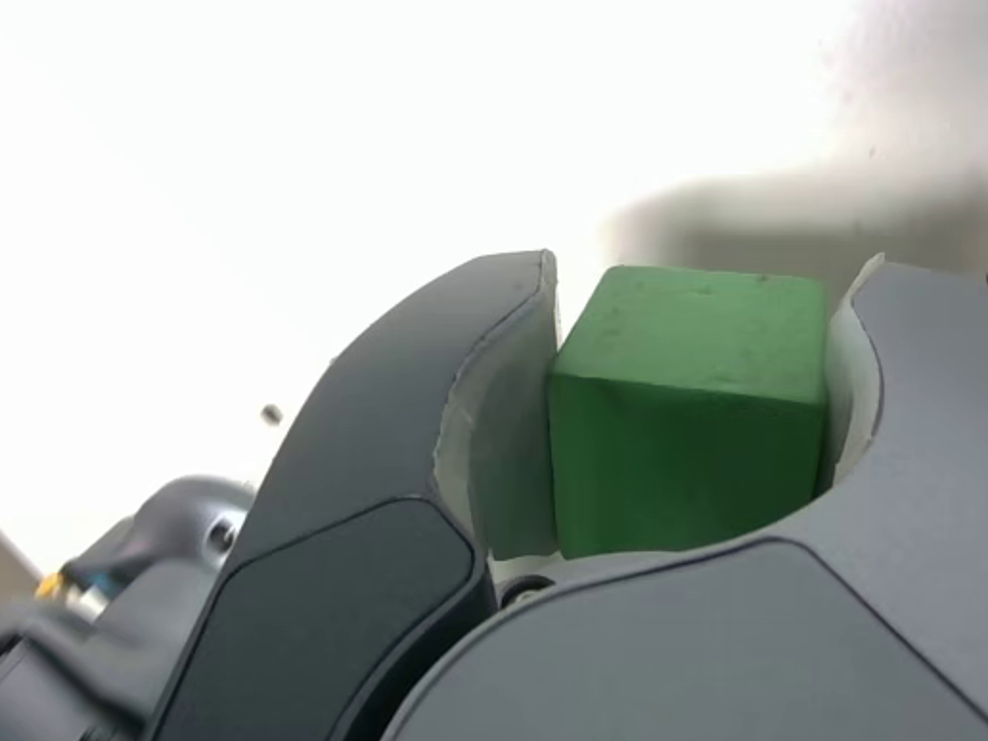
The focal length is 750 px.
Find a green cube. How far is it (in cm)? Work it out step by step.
Location: (694, 406)
Opposite edges: (550, 411), (826, 411)
Size in pixels = 826 - 550 = 276 px
Real size ≈ 3.9 cm
Distance from the camera = focal length * real size / size in pixels = 750 * 3.9 / 276 = 10.6 cm
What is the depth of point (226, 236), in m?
0.240
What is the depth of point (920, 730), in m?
0.049
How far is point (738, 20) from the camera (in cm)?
16.3
